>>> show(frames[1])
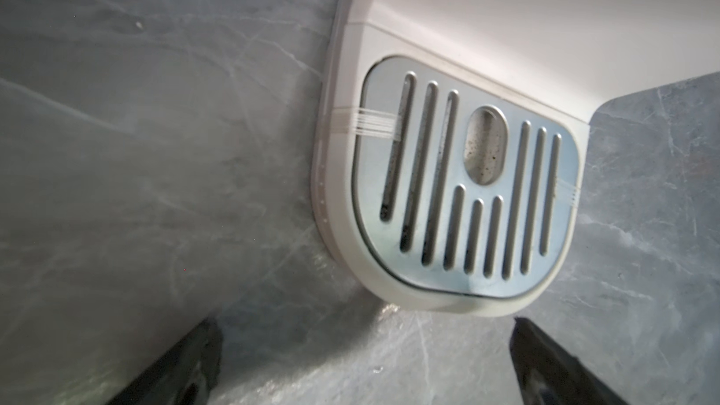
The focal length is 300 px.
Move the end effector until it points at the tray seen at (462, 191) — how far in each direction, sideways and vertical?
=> Right: 3.5 centimetres, up: 3.1 centimetres.
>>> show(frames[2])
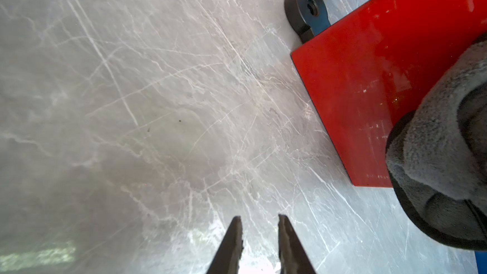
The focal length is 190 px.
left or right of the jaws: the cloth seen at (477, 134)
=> Right.
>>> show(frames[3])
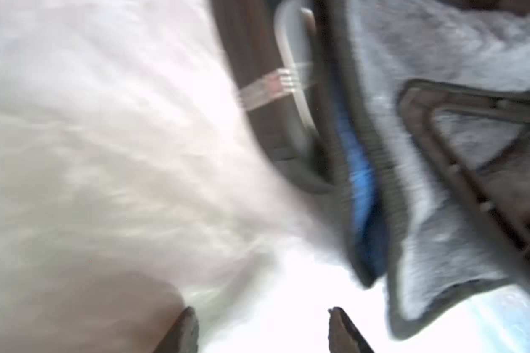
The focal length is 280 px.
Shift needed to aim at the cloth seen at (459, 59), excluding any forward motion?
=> Right: 6.4 centimetres, up: 7.5 centimetres.
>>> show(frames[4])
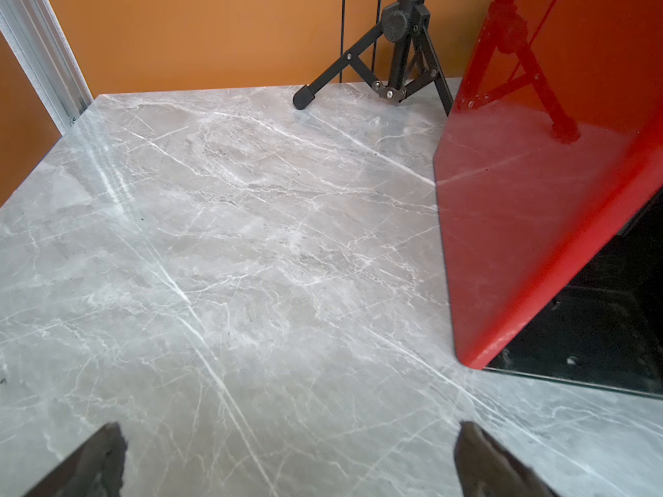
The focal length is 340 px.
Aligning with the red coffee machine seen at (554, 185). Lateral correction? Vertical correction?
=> Right: 9.1 centimetres, up: 5.3 centimetres.
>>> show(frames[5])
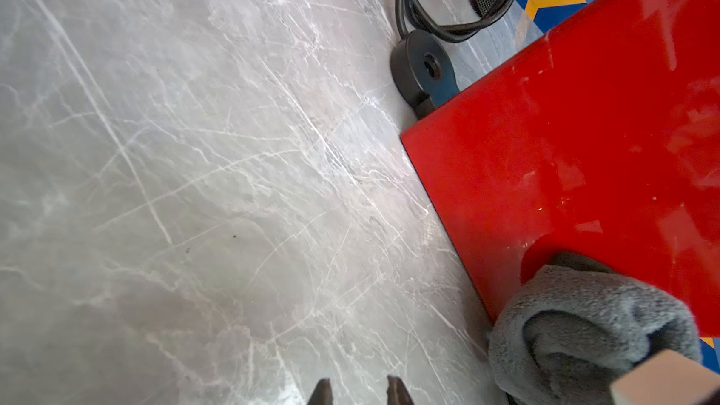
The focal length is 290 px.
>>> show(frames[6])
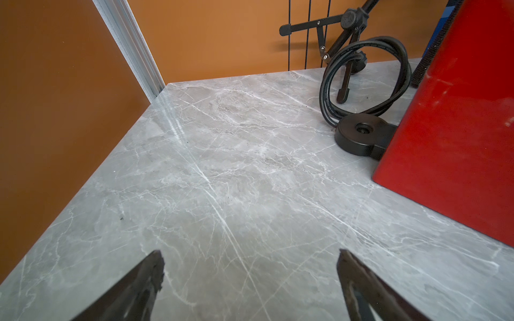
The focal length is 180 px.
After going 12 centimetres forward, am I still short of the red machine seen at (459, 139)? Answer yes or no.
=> No.
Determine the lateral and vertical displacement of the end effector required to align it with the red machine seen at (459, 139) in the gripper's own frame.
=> Right: 14.7 centimetres, up: 4.2 centimetres.
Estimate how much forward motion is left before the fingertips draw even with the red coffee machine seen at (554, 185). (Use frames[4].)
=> ~5.2 centimetres.
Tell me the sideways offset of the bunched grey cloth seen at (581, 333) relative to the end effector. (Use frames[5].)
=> Right: 13.0 centimetres.
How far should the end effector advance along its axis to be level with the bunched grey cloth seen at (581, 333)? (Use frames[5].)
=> ~6.4 centimetres.
